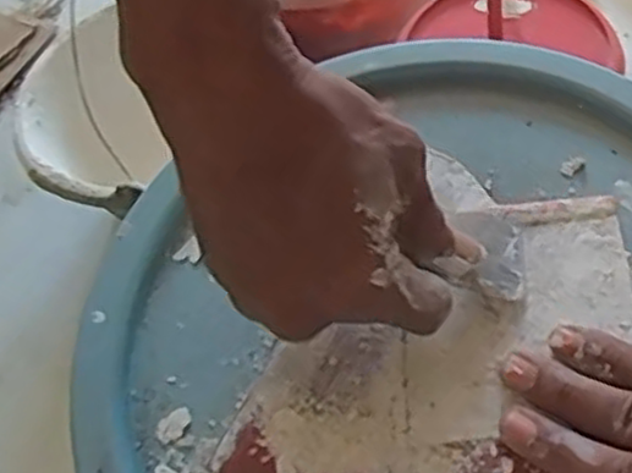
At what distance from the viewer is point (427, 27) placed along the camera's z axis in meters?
0.697

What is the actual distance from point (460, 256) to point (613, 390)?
0.258 ft

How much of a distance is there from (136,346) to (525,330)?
166 mm

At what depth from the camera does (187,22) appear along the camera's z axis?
0.284 meters

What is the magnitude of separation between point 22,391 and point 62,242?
149 millimetres

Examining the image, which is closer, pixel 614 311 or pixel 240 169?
pixel 240 169

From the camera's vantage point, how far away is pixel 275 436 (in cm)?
35.0

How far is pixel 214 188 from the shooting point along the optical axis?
0.987 ft

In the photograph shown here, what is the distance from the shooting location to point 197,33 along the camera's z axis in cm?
28.4

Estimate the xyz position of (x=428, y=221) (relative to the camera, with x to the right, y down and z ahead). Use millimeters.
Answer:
(45, -6, 330)

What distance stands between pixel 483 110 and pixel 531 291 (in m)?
0.104

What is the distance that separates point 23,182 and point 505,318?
69.4 cm

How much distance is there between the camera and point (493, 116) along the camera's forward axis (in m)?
0.412

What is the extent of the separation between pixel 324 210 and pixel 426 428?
0.353ft

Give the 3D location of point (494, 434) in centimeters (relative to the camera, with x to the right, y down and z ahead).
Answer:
(7.1, 7.7, 33.4)

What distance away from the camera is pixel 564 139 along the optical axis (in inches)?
15.65

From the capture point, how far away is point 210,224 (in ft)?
1.021

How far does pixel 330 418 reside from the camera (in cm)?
34.8

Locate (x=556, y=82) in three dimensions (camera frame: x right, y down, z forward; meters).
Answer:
(0.123, -0.078, 0.414)
